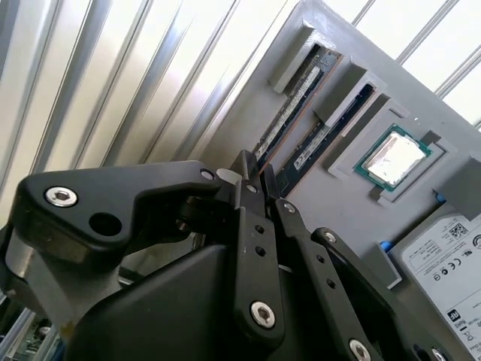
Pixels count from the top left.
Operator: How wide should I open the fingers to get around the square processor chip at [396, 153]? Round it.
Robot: 4 centimetres
